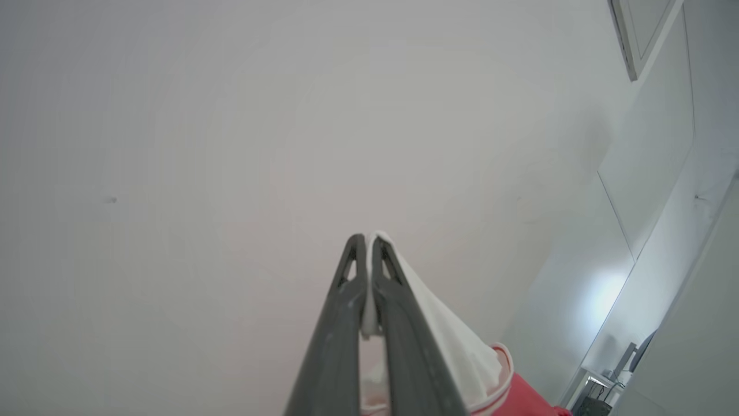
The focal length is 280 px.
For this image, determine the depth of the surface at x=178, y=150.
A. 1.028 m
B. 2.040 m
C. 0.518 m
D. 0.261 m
D. 0.261 m
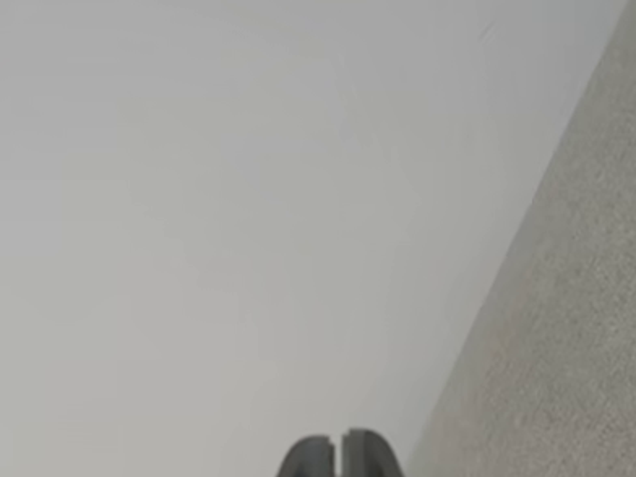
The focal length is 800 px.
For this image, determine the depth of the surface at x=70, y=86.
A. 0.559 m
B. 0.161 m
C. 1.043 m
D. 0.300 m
A. 0.559 m
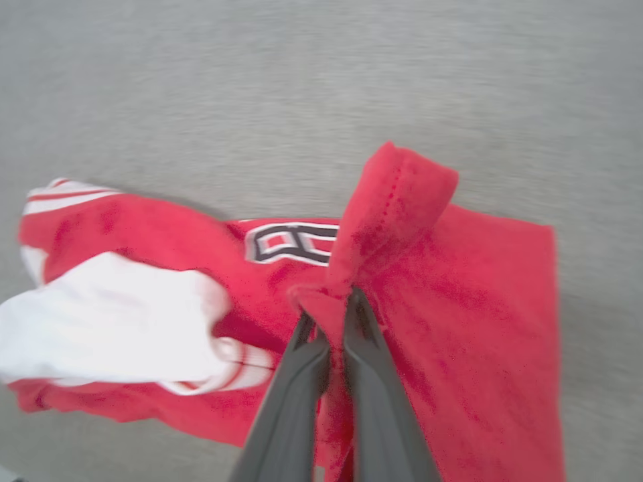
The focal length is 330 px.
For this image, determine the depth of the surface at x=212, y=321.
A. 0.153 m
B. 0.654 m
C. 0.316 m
A. 0.153 m
